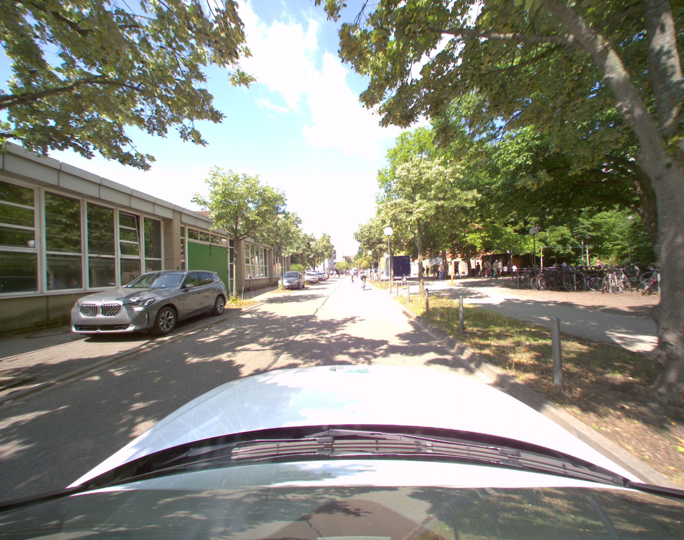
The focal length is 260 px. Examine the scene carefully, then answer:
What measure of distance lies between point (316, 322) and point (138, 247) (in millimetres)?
8982

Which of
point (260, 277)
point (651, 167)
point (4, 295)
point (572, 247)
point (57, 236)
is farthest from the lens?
point (572, 247)

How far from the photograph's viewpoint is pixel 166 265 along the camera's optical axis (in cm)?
1220

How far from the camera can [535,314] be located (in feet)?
23.1

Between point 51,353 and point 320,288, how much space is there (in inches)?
738

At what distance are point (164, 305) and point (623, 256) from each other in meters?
36.8

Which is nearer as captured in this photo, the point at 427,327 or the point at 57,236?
the point at 427,327

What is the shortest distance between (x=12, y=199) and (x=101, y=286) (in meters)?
3.41

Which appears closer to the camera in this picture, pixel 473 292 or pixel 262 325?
pixel 262 325

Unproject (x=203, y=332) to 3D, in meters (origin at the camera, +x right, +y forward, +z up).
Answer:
(-3.82, 6.85, -1.69)

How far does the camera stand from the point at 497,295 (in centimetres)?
1142

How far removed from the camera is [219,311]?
30.3ft

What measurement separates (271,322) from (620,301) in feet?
36.1

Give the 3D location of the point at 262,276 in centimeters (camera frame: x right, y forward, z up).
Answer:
(-872, 2661, -81)

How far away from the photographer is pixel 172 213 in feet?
40.3

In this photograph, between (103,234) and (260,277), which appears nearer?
(103,234)

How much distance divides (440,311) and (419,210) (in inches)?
148

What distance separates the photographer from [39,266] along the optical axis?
24.4ft

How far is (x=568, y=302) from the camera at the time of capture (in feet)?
28.4

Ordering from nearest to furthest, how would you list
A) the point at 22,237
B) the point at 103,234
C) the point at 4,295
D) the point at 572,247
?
the point at 4,295 → the point at 22,237 → the point at 103,234 → the point at 572,247

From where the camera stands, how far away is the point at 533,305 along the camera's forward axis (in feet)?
27.2

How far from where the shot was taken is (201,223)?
14.5 meters

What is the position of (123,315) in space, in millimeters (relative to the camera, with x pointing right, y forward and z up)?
(-5064, 5795, -1059)
